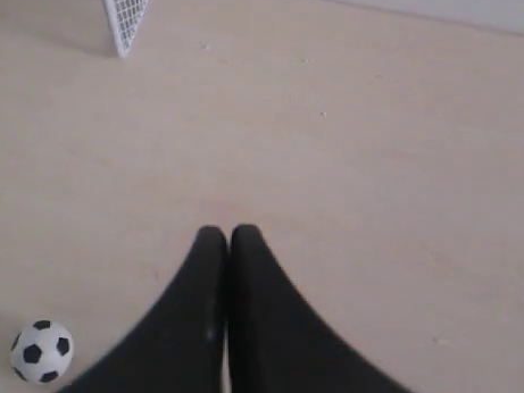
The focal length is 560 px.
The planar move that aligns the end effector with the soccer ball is 106 millimetres left and 163 millimetres down.
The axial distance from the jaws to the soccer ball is 153 millimetres.
